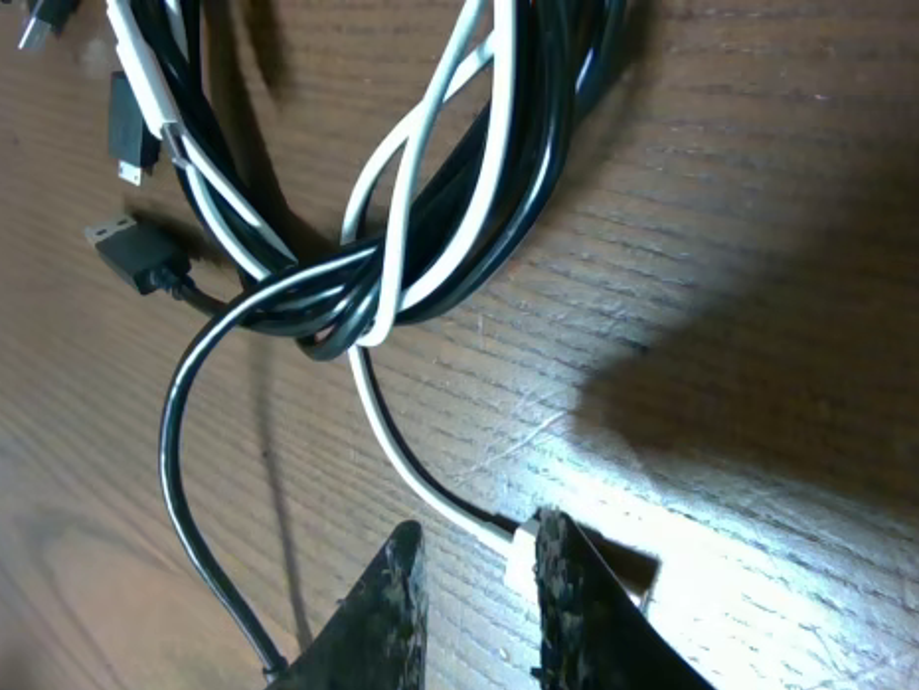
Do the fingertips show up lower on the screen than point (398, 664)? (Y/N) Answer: N
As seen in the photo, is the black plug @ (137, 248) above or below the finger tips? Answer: above
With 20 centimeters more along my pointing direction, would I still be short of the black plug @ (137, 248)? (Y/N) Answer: N
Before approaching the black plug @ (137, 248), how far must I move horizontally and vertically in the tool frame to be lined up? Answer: 8.2 centimeters left, 2.9 centimeters up
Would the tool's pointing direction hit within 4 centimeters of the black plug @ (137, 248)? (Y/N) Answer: N
